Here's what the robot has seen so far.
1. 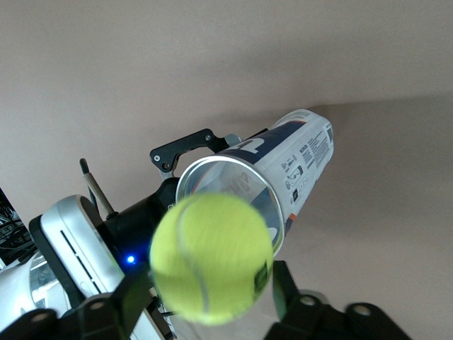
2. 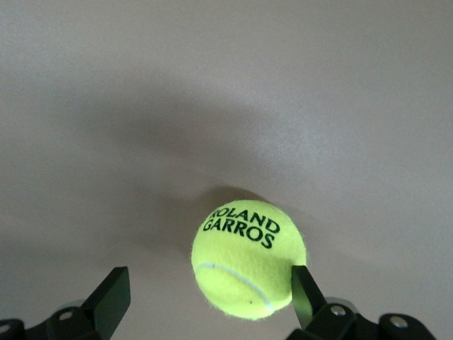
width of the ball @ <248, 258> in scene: 0.056 m
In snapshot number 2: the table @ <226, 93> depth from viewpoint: 0.167 m
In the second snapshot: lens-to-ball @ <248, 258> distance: 0.138 m
